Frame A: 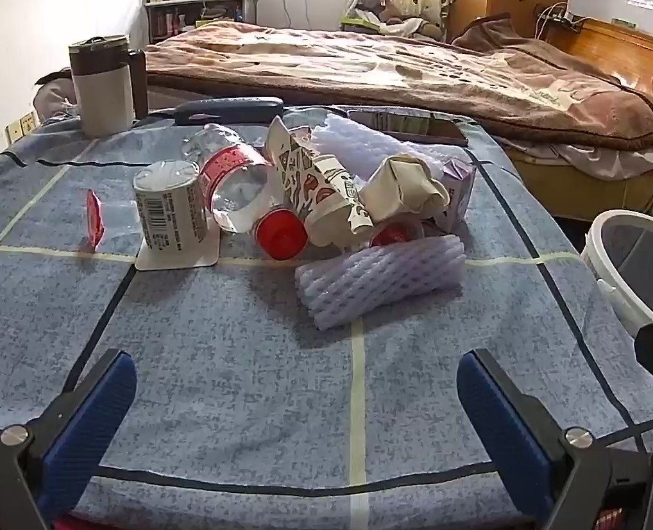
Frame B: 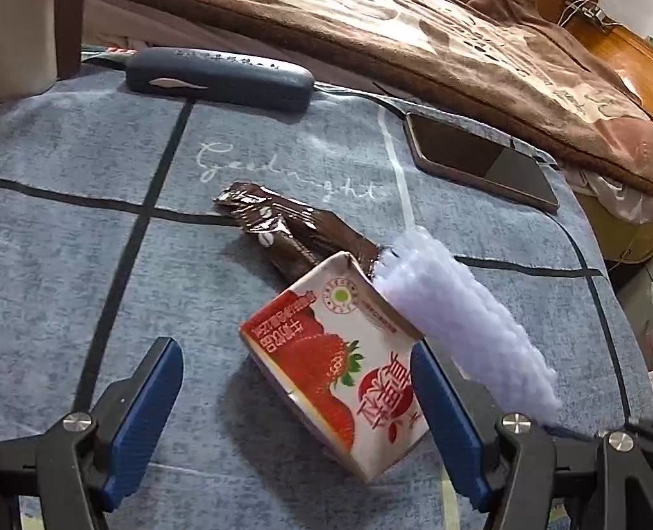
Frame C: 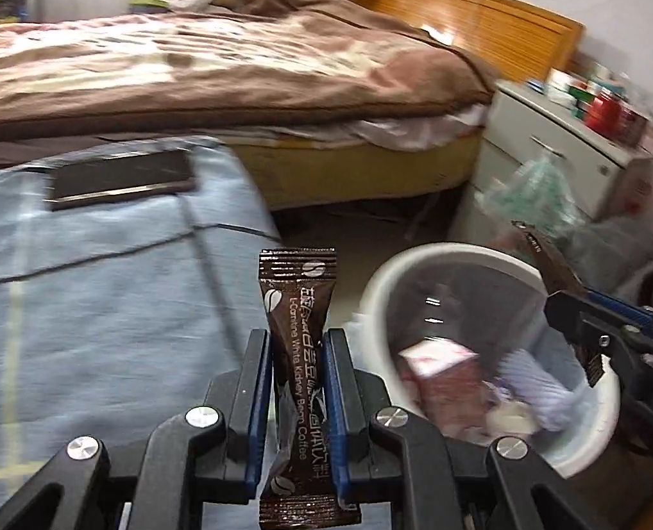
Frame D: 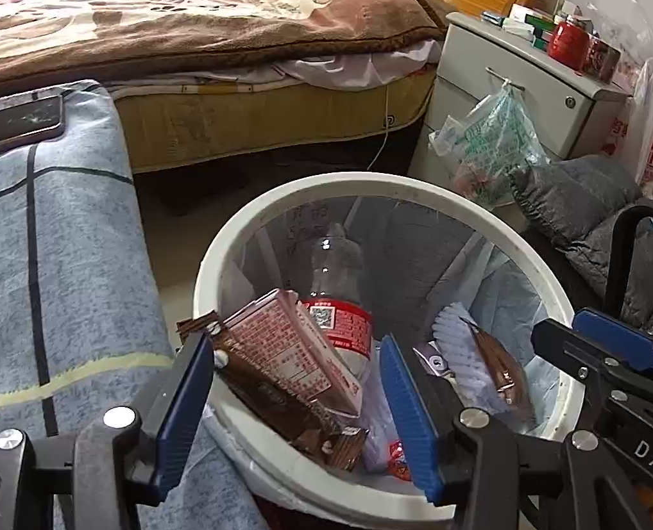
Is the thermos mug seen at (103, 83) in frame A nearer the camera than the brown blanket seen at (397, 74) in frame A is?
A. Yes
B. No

A. Yes

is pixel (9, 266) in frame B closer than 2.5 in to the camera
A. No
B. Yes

A. No

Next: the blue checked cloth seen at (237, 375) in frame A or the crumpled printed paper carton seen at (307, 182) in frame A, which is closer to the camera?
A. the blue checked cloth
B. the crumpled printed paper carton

A. the blue checked cloth

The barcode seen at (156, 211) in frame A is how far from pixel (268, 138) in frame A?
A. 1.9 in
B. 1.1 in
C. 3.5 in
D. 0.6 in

C. 3.5 in

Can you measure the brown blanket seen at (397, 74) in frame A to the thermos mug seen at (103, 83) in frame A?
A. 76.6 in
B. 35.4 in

B. 35.4 in

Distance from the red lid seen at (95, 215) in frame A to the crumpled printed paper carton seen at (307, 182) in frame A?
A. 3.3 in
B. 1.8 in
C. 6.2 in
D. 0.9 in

C. 6.2 in

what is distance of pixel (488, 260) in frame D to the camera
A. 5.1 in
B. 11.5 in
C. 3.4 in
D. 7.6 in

B. 11.5 in

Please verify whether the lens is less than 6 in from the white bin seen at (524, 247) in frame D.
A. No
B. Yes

A. No

